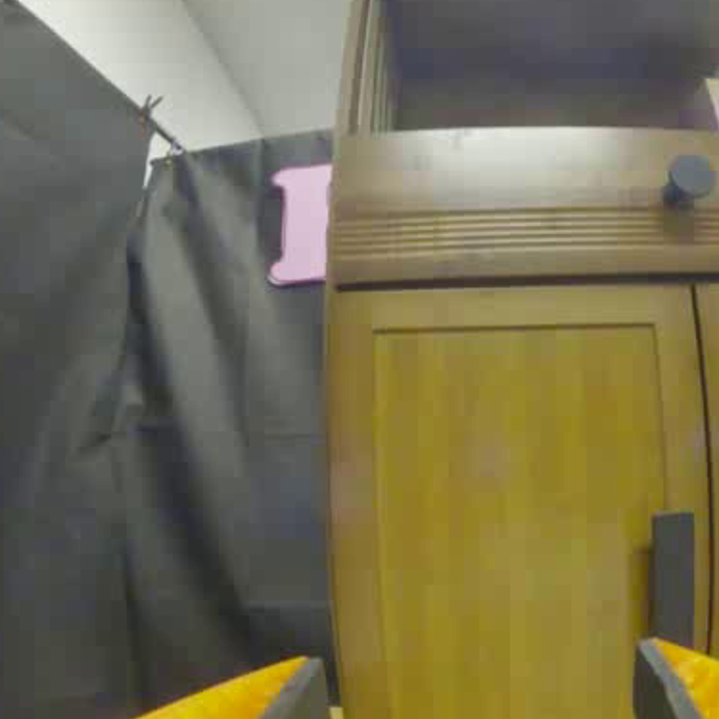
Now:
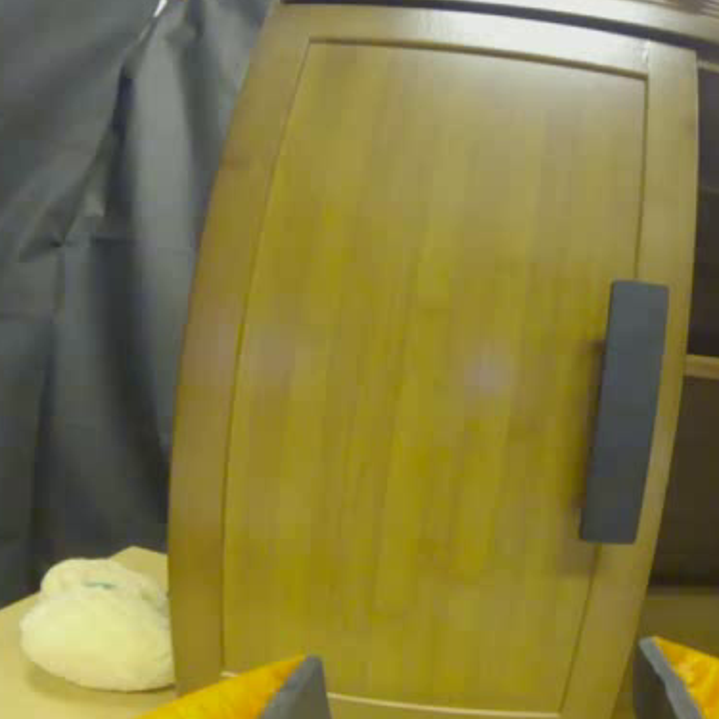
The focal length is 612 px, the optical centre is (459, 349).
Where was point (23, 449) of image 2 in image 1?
[115, 619]
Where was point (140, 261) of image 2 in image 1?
[187, 444]
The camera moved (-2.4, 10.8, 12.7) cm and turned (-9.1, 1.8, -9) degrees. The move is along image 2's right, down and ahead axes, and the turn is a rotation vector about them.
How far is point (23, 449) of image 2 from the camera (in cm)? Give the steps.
Match in image 1: (115, 619)
Lens distortion: too large to triangulate
Estimated depth ≈ 68.7 cm
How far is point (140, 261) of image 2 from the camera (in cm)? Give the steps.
Match in image 1: (187, 444)
Lens distortion: too large to triangulate
Estimated depth ≈ 84.9 cm
